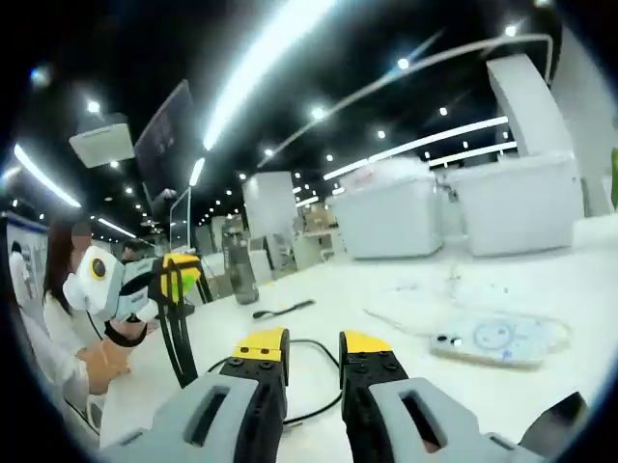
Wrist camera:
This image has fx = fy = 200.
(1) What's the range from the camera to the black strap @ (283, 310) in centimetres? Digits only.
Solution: 43.2
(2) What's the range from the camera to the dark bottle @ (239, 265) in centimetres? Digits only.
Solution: 50.9
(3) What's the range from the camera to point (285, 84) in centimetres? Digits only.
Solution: 234.1
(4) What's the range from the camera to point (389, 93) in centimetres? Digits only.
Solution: 274.9
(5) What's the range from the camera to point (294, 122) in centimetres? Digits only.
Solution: 336.0
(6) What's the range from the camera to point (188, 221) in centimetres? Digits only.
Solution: 65.9
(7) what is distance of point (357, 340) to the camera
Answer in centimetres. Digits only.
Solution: 9.0
